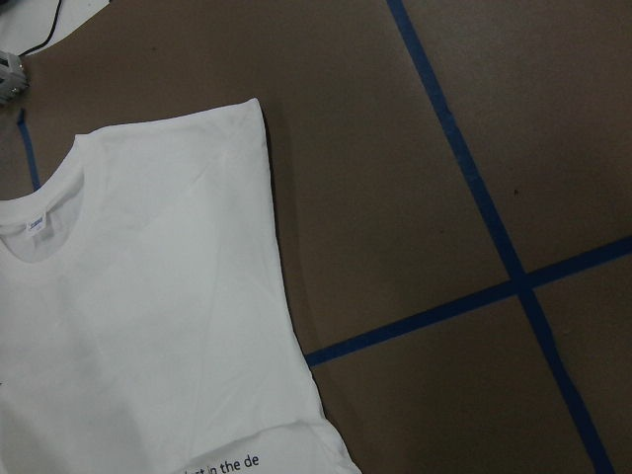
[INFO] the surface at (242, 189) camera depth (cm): 38
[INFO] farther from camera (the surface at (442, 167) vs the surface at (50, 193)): surface at (50, 193)
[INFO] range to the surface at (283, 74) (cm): 38
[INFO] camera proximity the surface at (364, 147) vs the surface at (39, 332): surface at (364, 147)
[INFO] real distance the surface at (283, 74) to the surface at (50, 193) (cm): 28
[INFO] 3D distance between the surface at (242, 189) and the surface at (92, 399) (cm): 24
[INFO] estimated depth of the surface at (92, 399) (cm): 42
